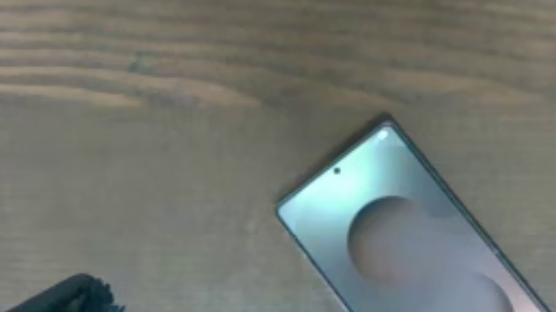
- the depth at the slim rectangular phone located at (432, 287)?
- The depth is 35.6 cm.
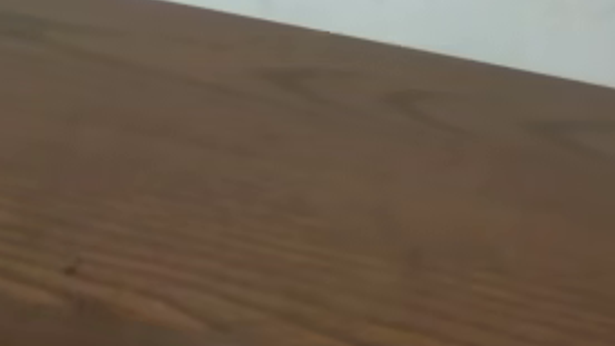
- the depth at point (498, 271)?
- The depth is 38.8 cm.
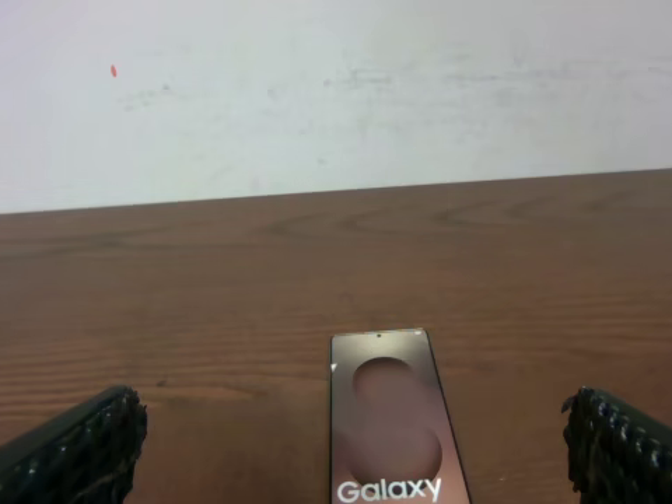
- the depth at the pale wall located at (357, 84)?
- The depth is 55.7 cm.
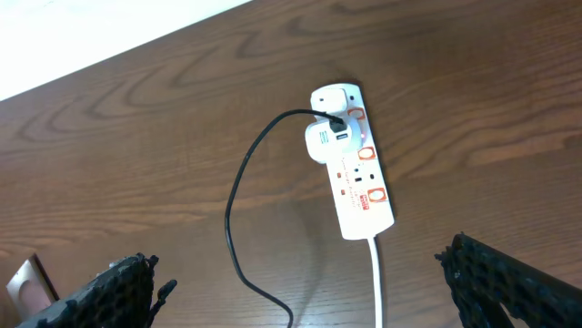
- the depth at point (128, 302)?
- The depth is 8.4 cm.
